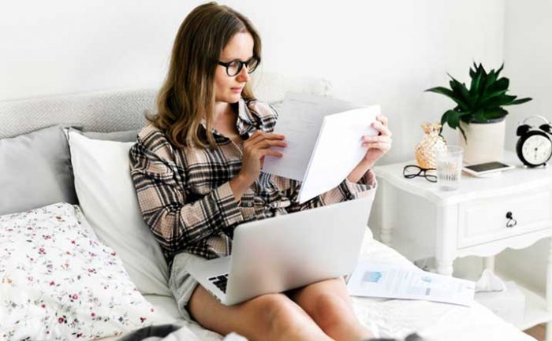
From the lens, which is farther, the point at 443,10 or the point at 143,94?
the point at 443,10

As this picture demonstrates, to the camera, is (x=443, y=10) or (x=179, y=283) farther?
(x=443, y=10)

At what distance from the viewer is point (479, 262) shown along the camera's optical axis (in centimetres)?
276

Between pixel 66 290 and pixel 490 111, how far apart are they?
147 cm

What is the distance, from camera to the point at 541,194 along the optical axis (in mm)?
2201

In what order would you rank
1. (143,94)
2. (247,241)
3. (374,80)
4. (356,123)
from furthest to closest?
(374,80) > (143,94) > (356,123) > (247,241)

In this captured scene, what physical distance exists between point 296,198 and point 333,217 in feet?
1.52

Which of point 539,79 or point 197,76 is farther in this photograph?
point 539,79

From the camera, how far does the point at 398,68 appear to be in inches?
96.7

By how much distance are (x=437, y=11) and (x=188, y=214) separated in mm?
1291

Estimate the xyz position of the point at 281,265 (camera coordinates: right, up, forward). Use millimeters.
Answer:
(12, -190, 1422)

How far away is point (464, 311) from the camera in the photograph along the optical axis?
156 centimetres

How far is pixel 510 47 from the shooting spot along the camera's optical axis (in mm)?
2580

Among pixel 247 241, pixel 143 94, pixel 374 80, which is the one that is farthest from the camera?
pixel 374 80

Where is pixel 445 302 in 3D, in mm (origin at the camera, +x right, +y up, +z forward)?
(384, -299, 1600)

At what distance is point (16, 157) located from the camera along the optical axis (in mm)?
1693

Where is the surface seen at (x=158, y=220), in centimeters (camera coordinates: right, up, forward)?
(-28, -12, 169)

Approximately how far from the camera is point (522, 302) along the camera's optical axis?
7.37ft

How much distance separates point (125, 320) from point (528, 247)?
172 centimetres

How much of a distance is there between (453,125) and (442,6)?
0.48 m

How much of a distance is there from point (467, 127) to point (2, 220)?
1.44 m

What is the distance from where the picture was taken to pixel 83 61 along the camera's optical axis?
198 cm

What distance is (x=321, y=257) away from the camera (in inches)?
58.3
